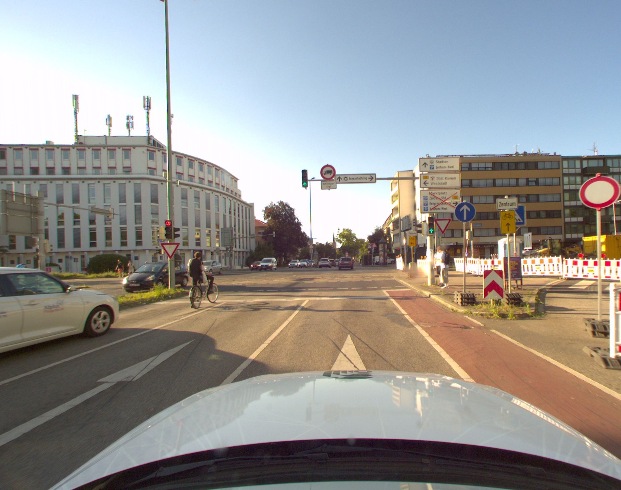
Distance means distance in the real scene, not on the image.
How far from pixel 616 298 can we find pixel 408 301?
596 centimetres

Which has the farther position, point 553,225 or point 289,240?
point 289,240

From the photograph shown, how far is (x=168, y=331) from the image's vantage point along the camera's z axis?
6.82 meters

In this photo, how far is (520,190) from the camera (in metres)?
48.0

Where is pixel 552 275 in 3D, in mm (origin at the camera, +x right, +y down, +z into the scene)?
(13946, 1716, 15774)

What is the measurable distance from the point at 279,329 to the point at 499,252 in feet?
62.2

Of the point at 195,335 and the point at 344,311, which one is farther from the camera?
the point at 344,311

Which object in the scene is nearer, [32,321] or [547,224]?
[32,321]

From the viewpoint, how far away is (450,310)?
7884mm

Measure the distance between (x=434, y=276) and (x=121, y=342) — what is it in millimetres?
16540

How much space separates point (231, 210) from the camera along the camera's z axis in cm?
6892

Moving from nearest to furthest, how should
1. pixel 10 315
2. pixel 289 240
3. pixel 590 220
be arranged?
pixel 10 315
pixel 590 220
pixel 289 240

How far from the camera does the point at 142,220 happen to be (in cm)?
5337

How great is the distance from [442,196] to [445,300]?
256 inches

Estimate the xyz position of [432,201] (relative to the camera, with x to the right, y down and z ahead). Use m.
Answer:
(5.80, -2.01, 13.66)

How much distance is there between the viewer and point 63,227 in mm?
53683

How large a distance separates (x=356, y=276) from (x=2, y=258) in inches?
2485

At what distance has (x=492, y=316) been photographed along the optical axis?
689 centimetres

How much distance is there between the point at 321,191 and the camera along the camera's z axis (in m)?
14.5

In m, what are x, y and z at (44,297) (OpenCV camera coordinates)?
(-4.54, 0.90, 5.70)

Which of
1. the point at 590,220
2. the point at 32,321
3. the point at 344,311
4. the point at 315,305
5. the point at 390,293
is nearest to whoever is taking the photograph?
the point at 32,321

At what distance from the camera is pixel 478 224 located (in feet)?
64.1

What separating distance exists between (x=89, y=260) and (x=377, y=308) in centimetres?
5476
